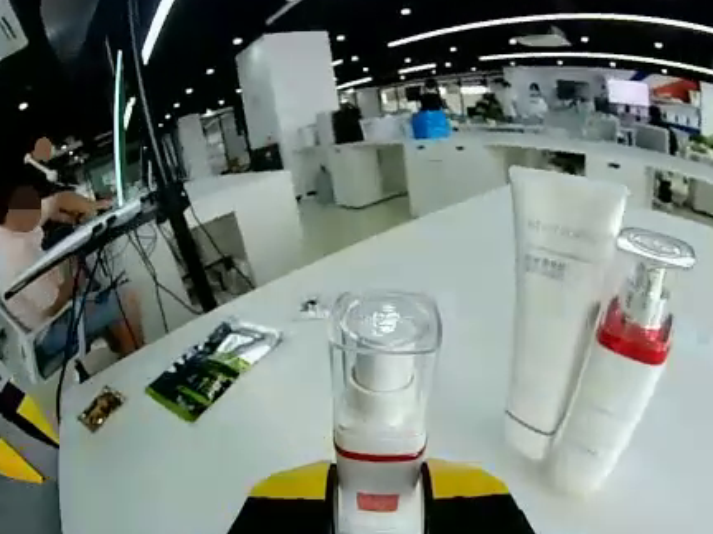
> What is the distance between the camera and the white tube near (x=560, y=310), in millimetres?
about 148 millimetres
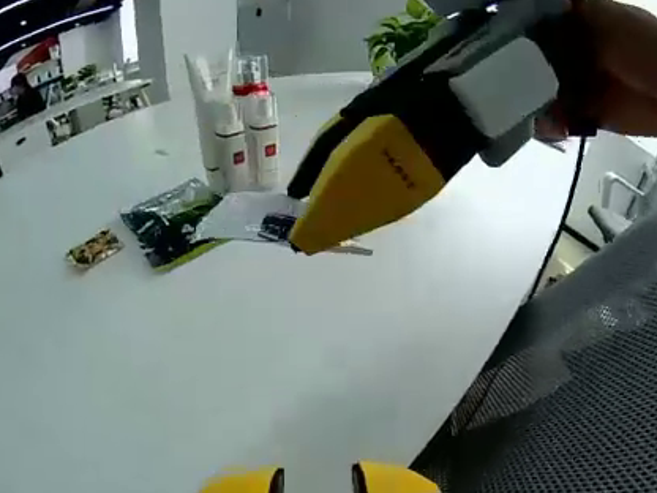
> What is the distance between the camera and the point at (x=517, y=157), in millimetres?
about 658 millimetres
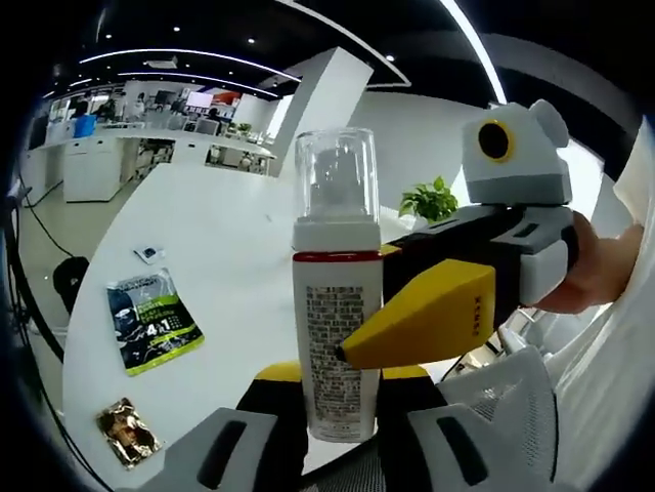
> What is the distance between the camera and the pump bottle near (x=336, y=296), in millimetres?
about 62 millimetres
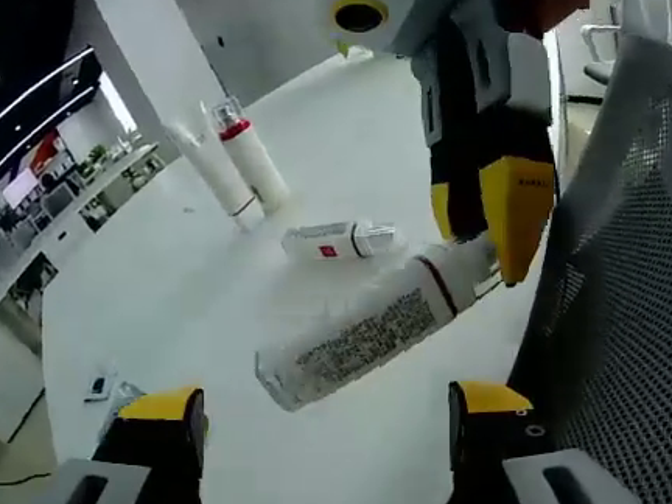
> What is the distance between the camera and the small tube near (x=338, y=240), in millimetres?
about 305 millimetres
